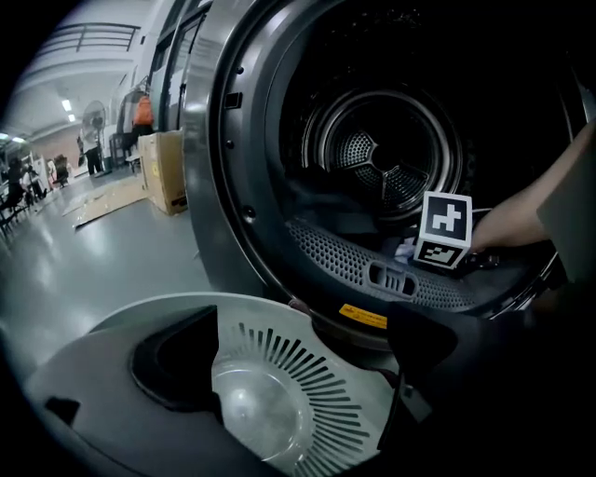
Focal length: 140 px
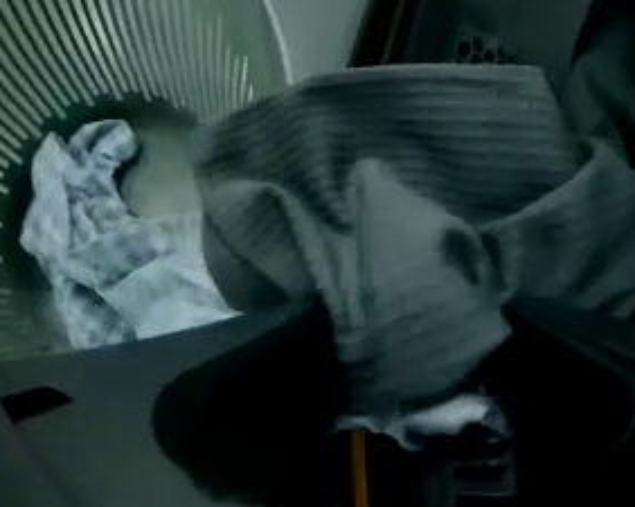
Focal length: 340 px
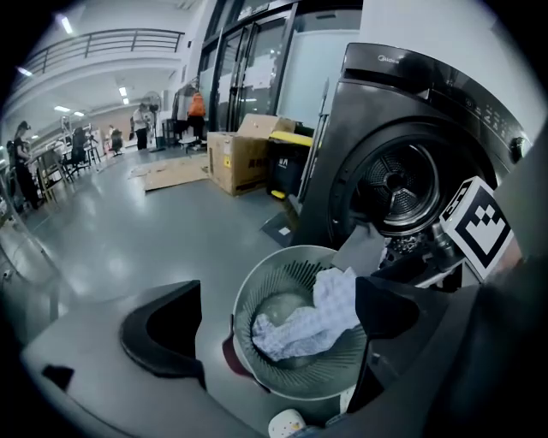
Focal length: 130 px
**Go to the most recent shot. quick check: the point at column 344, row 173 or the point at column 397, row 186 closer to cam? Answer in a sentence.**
Of the point at column 344, row 173 and the point at column 397, row 186, nearest the camera position is the point at column 344, row 173.

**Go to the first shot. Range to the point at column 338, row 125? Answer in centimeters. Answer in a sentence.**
Measured from the camera, the point at column 338, row 125 is 42.0 cm away.

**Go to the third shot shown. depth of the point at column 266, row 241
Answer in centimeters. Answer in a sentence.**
The depth of the point at column 266, row 241 is 72.8 cm.

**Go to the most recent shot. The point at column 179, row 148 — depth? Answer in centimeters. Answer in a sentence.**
Measured from the camera, the point at column 179, row 148 is 242.3 cm away.

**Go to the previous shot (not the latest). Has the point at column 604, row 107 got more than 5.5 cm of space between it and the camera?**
yes

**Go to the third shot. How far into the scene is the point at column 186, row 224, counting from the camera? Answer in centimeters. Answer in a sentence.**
The z-distance from the camera to the point at column 186, row 224 is 69.9 cm.

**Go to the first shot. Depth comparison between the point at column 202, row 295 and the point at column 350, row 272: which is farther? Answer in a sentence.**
Of the point at column 202, row 295 and the point at column 350, row 272, the one with the larger depth is the point at column 350, row 272.

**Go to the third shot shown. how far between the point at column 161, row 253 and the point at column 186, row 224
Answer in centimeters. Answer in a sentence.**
The point at column 161, row 253 and the point at column 186, row 224 sit about 23.6 cm from each other.

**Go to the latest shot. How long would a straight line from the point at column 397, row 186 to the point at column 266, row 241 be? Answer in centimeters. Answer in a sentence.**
The direct distance between the point at column 397, row 186 and the point at column 266, row 241 works out to 78.6 cm.

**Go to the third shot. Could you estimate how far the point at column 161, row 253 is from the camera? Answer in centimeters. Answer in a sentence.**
Measured from the camera, the point at column 161, row 253 is 50.8 cm away.

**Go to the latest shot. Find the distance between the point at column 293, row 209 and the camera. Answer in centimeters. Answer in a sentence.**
The distance from the camera to the point at column 293, row 209 is 77.8 cm.

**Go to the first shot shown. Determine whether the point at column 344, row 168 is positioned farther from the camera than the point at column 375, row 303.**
yes

